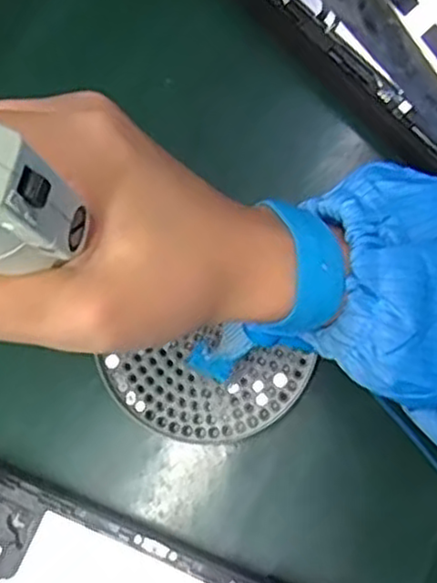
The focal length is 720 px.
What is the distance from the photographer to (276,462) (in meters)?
0.383

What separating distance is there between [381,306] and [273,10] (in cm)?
22.3

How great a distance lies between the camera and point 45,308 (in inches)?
8.16

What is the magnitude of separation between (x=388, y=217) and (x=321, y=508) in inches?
6.78

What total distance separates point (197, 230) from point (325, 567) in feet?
0.724

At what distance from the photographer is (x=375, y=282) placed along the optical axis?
263mm

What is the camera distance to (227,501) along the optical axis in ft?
1.246

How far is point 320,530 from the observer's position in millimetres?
378

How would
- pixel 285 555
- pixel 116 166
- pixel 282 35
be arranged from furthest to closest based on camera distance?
1. pixel 282 35
2. pixel 285 555
3. pixel 116 166

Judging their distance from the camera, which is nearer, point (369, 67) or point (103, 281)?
point (103, 281)

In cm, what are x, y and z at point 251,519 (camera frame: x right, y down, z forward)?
(1.7, 11.6, 37.9)

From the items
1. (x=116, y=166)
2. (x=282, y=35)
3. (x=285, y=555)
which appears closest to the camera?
(x=116, y=166)

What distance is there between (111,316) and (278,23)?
26.5cm

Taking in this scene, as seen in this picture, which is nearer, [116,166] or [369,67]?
[116,166]

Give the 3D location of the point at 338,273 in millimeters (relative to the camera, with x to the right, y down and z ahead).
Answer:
(44, -7, 264)

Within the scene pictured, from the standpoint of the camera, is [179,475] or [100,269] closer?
[100,269]

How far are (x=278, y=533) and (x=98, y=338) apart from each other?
0.210 m

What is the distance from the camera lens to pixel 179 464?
381 mm

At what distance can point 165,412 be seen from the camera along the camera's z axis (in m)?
0.377

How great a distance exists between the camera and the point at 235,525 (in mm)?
378

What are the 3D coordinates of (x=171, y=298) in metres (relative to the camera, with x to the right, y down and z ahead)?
(-0.014, 0.002, 0.226)

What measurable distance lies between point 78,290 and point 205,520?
206mm

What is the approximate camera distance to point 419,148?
1.277 ft
